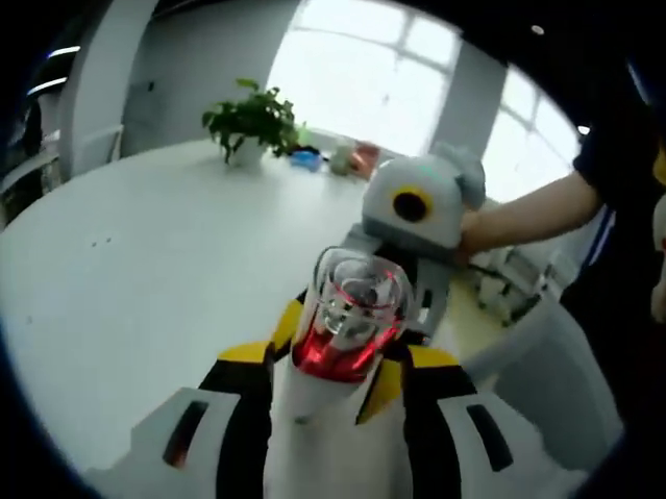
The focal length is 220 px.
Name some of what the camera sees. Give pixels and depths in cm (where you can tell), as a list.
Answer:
- potted plant [250,119]: 60.3 cm
- white round table [136,270]
- pump bottle [349,312]: 8.0 cm

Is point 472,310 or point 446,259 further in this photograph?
point 472,310

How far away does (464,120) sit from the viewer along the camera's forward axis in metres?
1.795

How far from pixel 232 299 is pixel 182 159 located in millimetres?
766

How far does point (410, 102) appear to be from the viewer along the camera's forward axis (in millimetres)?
1818

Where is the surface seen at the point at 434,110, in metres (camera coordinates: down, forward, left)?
(-1.460, 1.823, -1.055)

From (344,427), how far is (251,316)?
163mm

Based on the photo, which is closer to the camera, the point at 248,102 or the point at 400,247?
the point at 400,247

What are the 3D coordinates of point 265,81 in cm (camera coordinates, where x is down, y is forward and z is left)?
(-176.7, 176.8, 72.9)

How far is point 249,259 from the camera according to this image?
331 millimetres

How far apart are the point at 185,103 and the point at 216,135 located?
2200mm

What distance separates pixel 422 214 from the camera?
13.1cm

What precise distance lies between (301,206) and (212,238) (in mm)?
272

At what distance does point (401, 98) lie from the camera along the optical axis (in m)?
1.807

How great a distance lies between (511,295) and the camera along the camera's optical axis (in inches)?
72.65

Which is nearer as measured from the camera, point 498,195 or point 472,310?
point 472,310

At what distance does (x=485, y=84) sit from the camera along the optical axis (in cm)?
150.8

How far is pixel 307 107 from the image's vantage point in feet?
6.379
